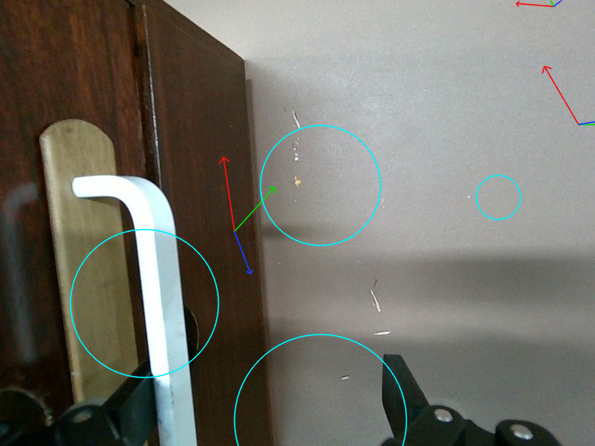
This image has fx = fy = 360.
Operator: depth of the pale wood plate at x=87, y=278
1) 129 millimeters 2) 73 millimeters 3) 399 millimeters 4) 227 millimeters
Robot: 1
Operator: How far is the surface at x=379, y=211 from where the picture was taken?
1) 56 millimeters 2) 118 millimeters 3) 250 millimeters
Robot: 3
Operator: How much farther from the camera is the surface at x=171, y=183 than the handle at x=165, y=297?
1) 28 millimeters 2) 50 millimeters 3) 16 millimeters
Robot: 2
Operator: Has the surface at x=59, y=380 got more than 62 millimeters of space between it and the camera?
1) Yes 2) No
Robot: 1
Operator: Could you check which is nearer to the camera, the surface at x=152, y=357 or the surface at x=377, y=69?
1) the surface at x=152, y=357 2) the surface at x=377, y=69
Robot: 1
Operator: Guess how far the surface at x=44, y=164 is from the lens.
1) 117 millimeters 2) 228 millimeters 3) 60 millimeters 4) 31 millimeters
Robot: 1
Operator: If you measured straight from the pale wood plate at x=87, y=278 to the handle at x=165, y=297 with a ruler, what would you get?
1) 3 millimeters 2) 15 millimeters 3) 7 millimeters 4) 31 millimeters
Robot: 4
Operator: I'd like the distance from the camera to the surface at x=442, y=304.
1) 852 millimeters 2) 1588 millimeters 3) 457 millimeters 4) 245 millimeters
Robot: 4
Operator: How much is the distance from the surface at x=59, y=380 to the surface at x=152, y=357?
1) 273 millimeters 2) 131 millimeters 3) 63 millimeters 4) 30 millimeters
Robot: 4
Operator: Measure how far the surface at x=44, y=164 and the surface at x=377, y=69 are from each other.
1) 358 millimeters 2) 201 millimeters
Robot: 2
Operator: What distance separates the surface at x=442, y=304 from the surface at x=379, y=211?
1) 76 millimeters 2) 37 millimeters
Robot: 1
